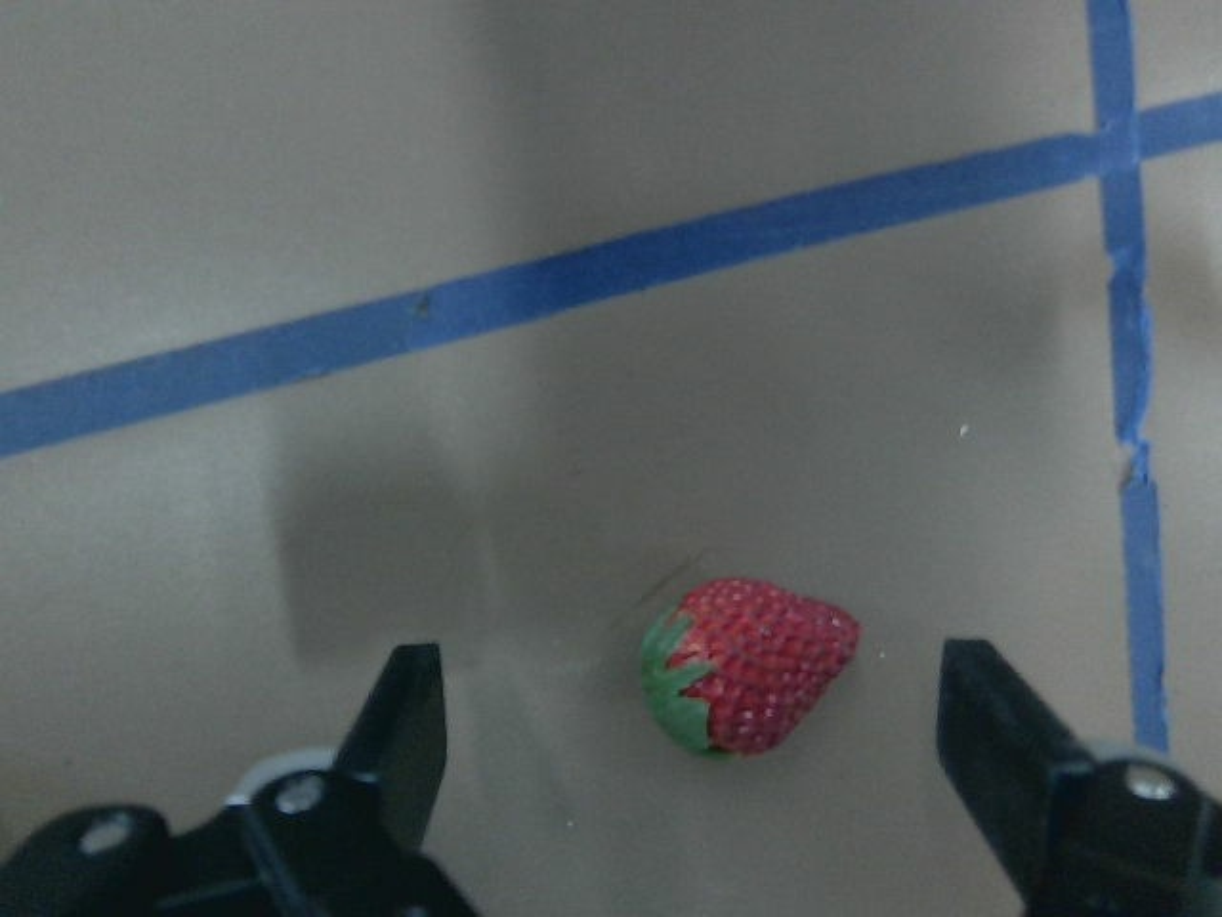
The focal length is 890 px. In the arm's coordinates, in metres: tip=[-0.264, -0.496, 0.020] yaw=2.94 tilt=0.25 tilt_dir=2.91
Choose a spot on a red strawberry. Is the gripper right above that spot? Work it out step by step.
Red strawberry: at (736, 663)
Spot straight below the gripper: (690, 671)
Gap right in the image ~ 0.006 m
Gap up in the image ~ 0.005 m
Image right, in the arm's axes = (cos(yaw), sin(yaw)) = (cos(2.94), sin(2.94)) = (-0.980, 0.200)
Image up, in the arm's axes = (-sin(yaw), cos(yaw)) = (-0.200, -0.980)
Move = gap right * image right + gap up * image up = 0.006 * (-0.980, 0.200) + 0.005 * (-0.200, -0.980) = (-0.007, -0.004) m
Goal = tip + move = (-0.264, -0.496) + (-0.007, -0.004) = (-0.271, -0.500) m
Length of the move = sqrt((-0.007)**2 + (-0.004)**2) = 0.008 m
Lined up (within 0.02 m)? 0.008 < 0.02, so yes
